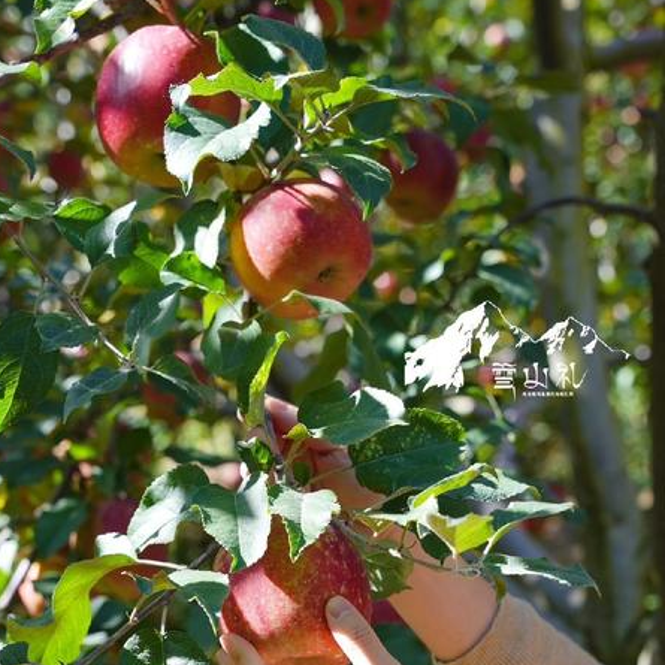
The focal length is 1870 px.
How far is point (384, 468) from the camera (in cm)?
103.3
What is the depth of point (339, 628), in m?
1.000
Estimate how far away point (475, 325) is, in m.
1.187
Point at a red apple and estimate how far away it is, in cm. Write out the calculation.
Pixel: (295, 602)
Edges: (263, 659), (336, 529)
Span in the image = sqrt((336 - 263)**2 + (659 - 529)**2) = 149 px
True span ~ 8.1 cm
Distance = focal length * true span / span in the image = 1870 * 8.1 / 149 = 101.7 cm
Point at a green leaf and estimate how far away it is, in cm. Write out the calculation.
Pixel: (66, 613)
Edges: (32, 659), (115, 555)
Span in the image = sqrt((115 - 32)**2 + (659 - 555)**2) = 133 px
True span ~ 7.4 cm
Distance = focal length * true span / span in the image = 1870 * 7.4 / 133 = 104.0 cm
